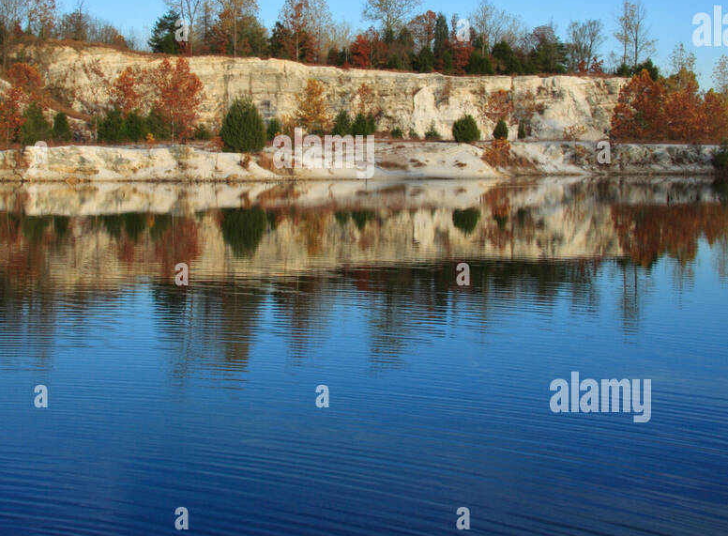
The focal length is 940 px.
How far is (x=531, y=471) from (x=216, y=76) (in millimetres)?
57181

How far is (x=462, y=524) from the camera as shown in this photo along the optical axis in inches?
221

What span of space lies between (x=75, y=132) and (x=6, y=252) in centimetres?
3578

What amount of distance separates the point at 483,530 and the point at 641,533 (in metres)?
0.89

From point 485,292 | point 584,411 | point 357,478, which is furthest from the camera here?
point 485,292

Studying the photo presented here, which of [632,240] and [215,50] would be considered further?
[215,50]

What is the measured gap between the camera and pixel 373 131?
55744 millimetres

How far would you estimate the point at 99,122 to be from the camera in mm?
49295

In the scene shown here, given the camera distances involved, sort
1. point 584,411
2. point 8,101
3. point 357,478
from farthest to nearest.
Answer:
point 8,101 → point 584,411 → point 357,478

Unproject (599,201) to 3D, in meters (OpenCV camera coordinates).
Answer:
(8.29, -2.37, 33.24)

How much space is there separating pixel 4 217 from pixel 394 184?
23.3 metres

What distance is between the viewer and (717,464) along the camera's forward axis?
6.69 meters

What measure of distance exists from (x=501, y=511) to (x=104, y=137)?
44775 millimetres

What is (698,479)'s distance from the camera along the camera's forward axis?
638 centimetres

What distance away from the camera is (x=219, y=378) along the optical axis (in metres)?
8.55

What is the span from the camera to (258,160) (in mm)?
46139

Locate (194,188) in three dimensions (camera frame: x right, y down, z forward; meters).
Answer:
(-7.17, -3.37, 39.18)

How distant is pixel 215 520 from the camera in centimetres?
554

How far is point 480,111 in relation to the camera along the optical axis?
64.8m

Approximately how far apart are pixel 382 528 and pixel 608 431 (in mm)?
2587

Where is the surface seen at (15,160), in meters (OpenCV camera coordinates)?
(-15.74, -4.81, 41.39)

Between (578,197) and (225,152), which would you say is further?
(225,152)

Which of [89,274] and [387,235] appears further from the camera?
[387,235]
